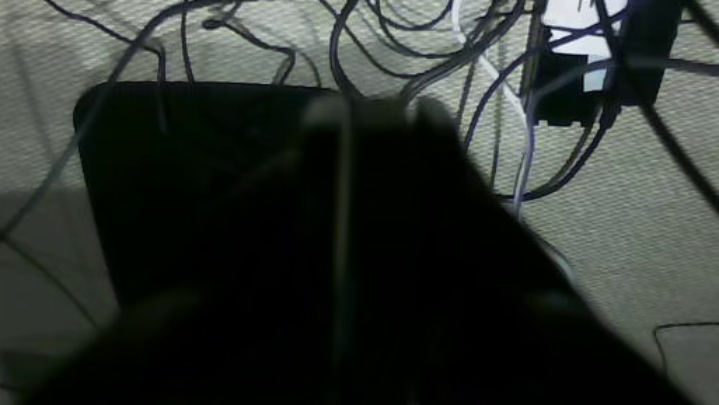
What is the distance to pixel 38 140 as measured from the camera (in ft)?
2.898

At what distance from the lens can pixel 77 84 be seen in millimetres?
835

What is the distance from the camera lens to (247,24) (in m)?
0.775

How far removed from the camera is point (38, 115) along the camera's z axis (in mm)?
865
